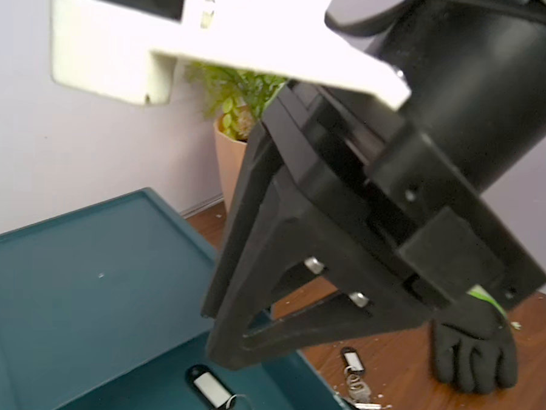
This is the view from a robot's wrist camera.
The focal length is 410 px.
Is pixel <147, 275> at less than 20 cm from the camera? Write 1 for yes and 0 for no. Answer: 0
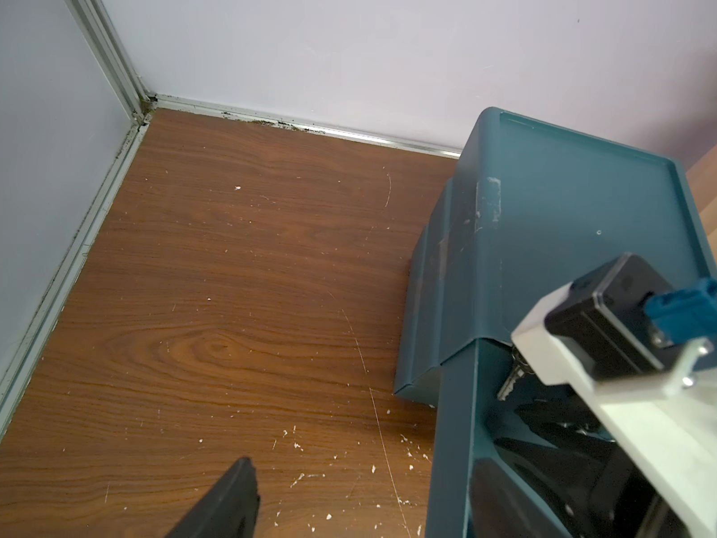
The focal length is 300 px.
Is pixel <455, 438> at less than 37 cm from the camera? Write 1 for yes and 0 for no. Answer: 1
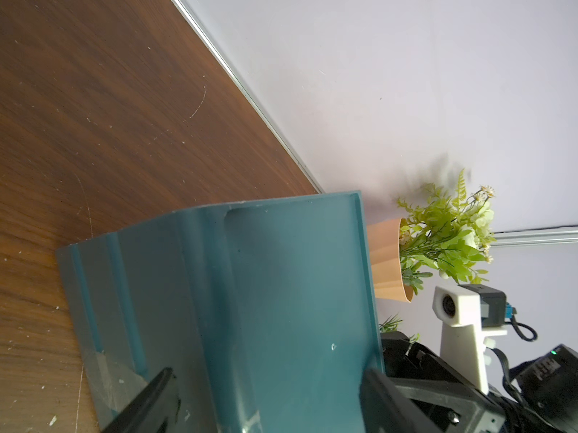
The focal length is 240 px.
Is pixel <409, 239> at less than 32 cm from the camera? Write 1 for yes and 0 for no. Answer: 0
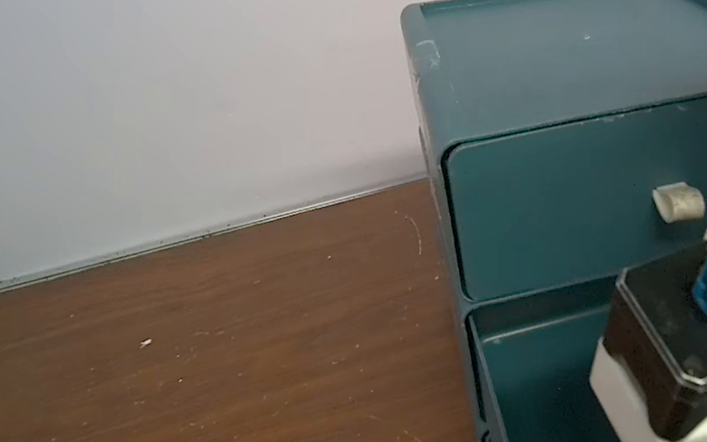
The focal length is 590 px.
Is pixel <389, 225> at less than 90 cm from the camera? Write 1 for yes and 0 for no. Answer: 1
